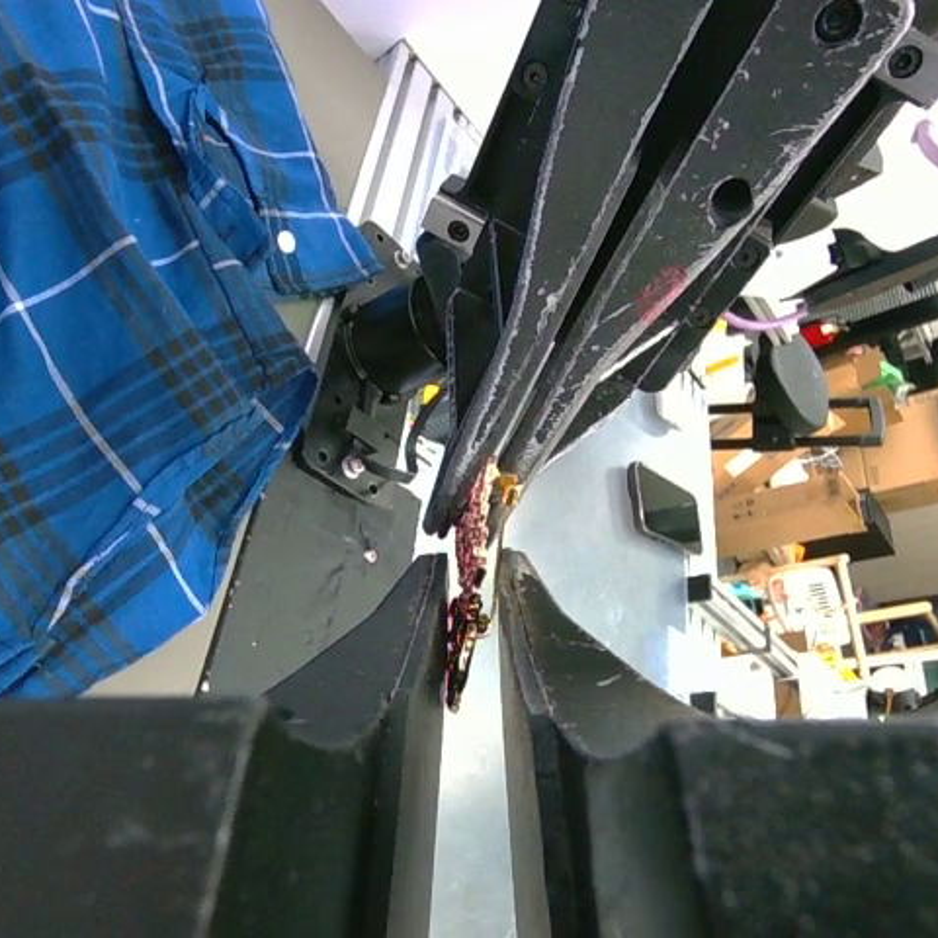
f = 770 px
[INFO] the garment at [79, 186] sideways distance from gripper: left: 7 inches
